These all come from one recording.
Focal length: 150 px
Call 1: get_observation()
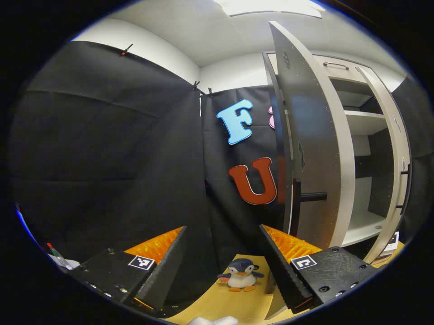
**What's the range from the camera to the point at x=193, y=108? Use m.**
0.958

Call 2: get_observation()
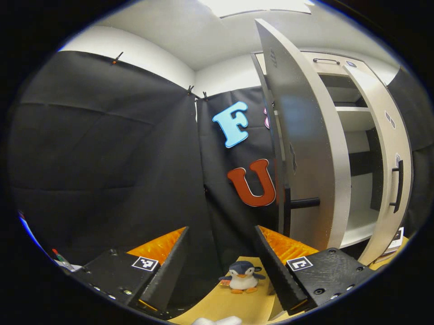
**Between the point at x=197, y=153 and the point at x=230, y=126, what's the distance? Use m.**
0.320

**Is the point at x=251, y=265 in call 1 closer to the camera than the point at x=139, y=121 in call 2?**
yes

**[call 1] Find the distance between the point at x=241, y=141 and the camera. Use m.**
0.976

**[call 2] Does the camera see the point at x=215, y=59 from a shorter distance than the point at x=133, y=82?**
no

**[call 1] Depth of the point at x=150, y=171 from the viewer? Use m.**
0.652

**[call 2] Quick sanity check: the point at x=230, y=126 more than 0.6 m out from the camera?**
yes

